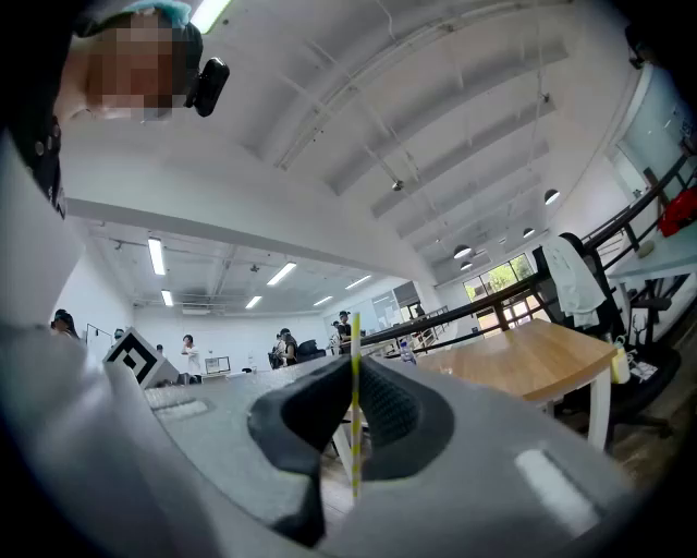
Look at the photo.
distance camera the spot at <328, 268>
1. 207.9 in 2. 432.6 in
1. 207.9 in
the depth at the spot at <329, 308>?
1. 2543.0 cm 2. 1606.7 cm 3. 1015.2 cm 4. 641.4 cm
4. 641.4 cm
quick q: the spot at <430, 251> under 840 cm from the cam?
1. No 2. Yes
2. Yes
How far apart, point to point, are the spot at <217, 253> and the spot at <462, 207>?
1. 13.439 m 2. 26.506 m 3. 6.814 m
3. 6.814 m
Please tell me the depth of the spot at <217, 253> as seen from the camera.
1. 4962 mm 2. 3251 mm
2. 3251 mm
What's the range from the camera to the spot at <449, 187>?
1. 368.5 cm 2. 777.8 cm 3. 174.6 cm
1. 368.5 cm
